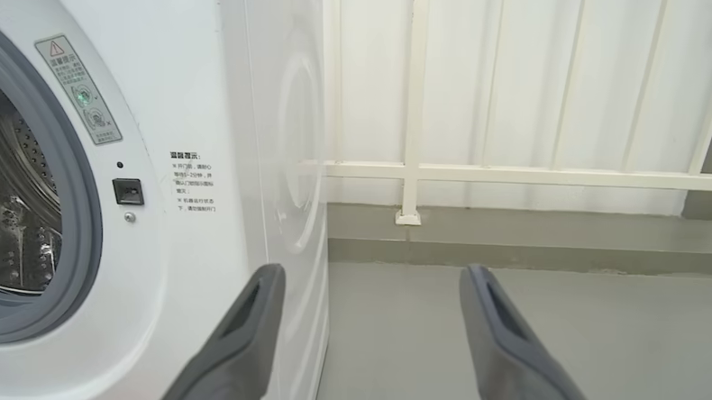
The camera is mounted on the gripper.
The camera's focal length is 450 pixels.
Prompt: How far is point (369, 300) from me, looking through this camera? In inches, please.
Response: 41.1 in

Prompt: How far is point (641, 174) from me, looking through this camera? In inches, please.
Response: 51.1 in

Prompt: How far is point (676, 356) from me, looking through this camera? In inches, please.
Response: 33.8 in

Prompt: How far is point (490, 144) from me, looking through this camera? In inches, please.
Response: 51.7 in

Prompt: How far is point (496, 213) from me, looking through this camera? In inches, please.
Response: 55.3 in

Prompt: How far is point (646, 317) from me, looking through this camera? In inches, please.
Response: 38.9 in

